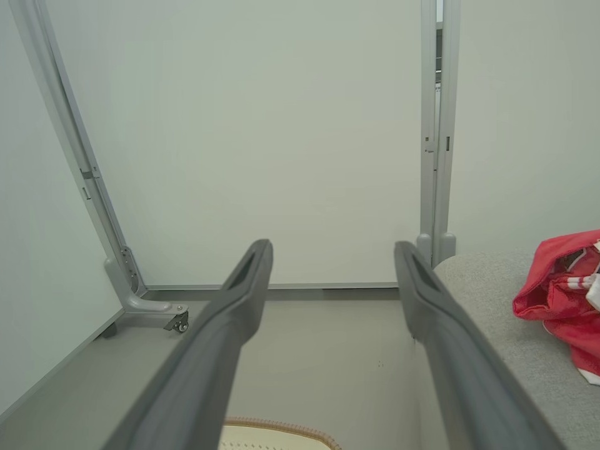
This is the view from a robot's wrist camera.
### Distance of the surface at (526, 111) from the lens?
around 67.4 centimetres

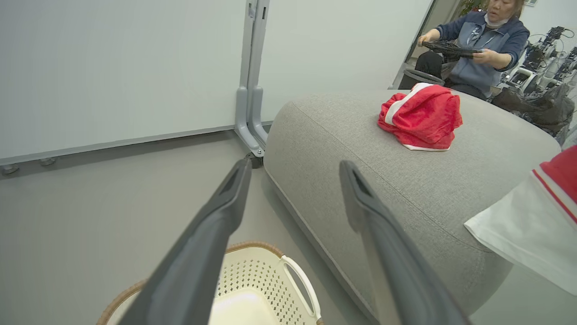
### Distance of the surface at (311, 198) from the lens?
around 48.4 centimetres

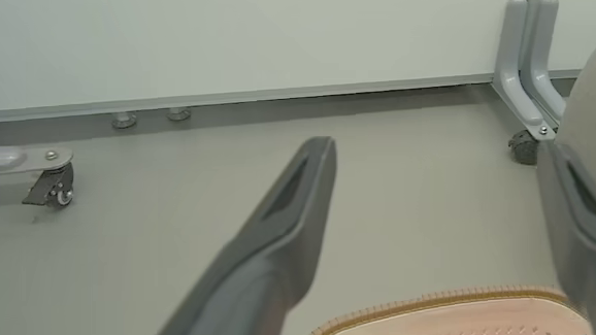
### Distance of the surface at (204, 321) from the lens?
around 7.4 centimetres

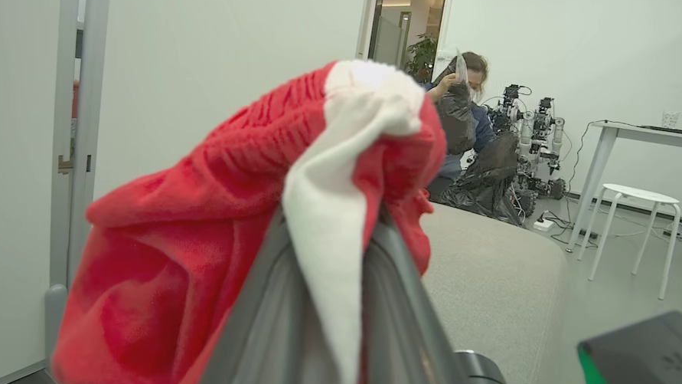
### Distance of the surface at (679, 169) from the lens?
around 327.5 centimetres

